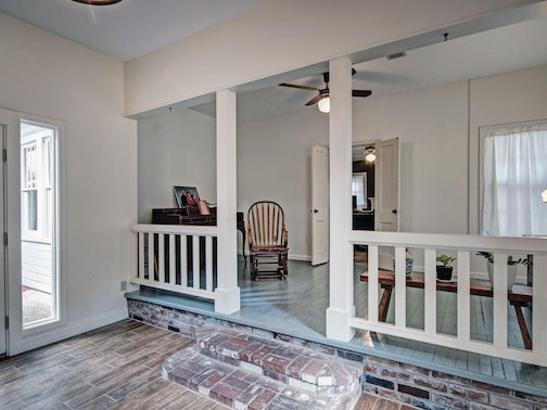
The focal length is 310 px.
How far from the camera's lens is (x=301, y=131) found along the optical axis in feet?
18.0

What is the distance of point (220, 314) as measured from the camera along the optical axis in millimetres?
2821

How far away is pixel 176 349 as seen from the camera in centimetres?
276

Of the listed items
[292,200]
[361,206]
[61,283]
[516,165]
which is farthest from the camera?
[361,206]

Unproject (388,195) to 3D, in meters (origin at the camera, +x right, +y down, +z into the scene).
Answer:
(1.74, -0.14, 4.65)

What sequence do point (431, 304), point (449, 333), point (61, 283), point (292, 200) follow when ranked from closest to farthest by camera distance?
point (431, 304)
point (449, 333)
point (61, 283)
point (292, 200)

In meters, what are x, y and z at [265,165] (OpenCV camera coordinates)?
(-0.15, -0.76, 5.93)

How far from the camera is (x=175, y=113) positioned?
15.9ft

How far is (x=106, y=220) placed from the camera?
3444 millimetres

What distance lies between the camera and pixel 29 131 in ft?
12.5

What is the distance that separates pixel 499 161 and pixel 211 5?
3903 mm

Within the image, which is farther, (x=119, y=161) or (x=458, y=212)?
(x=458, y=212)

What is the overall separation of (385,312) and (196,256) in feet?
5.81

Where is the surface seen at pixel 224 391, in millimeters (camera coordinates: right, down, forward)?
(-328, 1243, 2067)

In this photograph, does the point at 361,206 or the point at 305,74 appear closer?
the point at 305,74

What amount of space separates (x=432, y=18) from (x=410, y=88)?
2738 mm

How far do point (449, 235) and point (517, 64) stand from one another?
3150 mm

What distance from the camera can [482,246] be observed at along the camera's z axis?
5.85ft

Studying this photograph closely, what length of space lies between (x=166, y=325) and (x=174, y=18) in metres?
2.96

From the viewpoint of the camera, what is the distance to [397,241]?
2.05m

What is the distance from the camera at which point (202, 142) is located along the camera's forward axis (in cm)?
533

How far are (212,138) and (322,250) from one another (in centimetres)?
277

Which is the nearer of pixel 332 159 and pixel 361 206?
pixel 332 159
